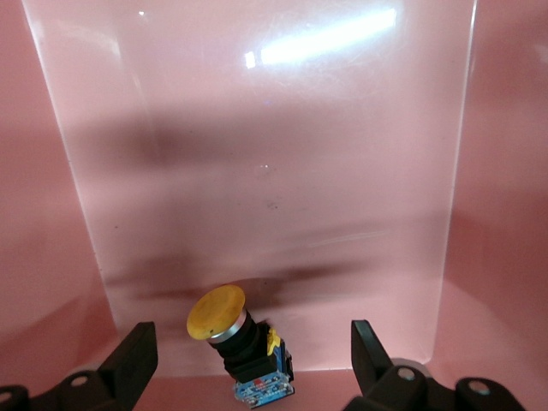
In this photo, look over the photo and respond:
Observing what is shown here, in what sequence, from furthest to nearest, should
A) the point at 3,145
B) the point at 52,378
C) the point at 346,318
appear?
the point at 346,318 > the point at 52,378 > the point at 3,145

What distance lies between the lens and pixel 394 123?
17.6 centimetres

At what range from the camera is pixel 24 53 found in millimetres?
161

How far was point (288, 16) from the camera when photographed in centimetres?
15.9

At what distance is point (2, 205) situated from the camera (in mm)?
150

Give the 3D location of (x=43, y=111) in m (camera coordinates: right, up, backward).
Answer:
(-0.122, 0.050, -0.171)

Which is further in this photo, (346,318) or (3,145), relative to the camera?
(346,318)

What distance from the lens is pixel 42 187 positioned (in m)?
0.172

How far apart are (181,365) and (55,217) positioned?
136 mm

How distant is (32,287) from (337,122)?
17.8cm

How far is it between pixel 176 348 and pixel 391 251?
0.163m

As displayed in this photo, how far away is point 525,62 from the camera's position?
0.130 meters

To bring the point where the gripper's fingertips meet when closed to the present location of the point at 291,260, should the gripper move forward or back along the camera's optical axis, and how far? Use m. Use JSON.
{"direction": "forward", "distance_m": 0.044}

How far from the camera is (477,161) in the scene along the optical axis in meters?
0.164

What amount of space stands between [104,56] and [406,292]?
0.221 meters

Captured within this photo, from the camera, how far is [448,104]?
172 mm

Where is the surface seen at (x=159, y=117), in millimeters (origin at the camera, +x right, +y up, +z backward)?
(-62, 48, -177)

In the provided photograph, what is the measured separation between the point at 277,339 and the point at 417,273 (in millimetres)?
99

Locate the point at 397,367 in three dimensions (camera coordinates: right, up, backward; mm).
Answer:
(41, -54, -110)

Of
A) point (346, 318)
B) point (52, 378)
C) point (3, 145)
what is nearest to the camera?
point (3, 145)

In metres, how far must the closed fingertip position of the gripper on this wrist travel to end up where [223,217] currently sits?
0.066

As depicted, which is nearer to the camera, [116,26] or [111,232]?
[116,26]

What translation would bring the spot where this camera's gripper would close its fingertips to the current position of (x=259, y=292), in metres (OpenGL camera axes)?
(0.000, 0.004, -0.053)

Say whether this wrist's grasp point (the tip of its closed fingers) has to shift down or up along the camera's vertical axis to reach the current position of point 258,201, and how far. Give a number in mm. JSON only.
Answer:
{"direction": "up", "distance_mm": 63}

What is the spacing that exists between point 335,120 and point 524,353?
0.139 metres

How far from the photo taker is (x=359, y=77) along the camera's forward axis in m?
0.168

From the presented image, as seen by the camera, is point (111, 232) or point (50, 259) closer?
point (50, 259)
